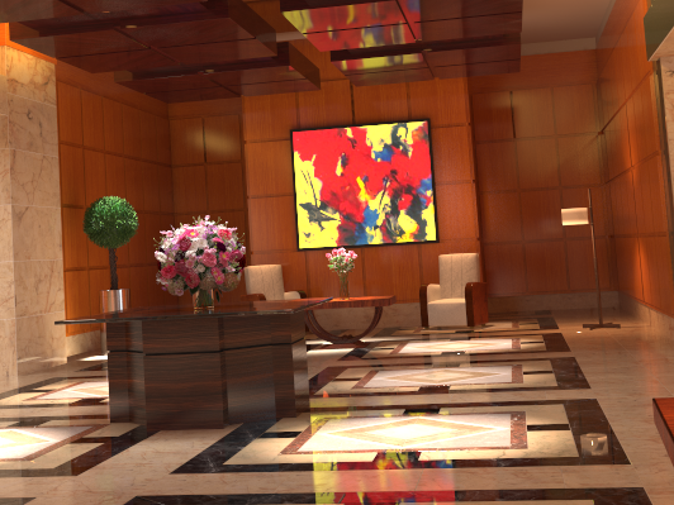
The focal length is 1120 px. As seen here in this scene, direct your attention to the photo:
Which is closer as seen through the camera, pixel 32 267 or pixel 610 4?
pixel 32 267

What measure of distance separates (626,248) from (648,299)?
2053 millimetres

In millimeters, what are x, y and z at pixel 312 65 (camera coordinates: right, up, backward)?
(-320, 2443, -14503)

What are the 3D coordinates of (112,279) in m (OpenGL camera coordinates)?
(-2.80, -0.33, -13.93)

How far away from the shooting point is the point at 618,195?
15.5 m

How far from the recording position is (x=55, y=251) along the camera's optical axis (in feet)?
41.9

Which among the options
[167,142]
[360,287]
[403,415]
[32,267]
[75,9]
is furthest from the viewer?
[167,142]

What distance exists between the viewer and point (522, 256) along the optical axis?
1769 centimetres

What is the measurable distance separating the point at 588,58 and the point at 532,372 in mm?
9274

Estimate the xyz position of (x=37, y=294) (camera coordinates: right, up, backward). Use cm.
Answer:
(-328, -46, -1225)

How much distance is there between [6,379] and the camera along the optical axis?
1145cm

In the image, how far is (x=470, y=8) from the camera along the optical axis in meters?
10.4

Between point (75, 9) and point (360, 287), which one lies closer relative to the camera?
point (75, 9)

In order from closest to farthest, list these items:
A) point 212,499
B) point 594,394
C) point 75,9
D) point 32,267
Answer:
point 212,499
point 594,394
point 75,9
point 32,267

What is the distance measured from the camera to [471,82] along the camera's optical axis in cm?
1781

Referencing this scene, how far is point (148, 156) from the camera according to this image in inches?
684

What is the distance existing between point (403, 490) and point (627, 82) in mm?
9055

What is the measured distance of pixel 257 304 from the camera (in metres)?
8.15

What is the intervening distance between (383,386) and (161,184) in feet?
31.6

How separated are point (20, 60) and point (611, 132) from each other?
8164 millimetres

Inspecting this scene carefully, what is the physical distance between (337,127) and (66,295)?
4.52m

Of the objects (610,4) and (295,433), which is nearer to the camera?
(295,433)

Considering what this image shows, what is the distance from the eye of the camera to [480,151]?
17.8 meters
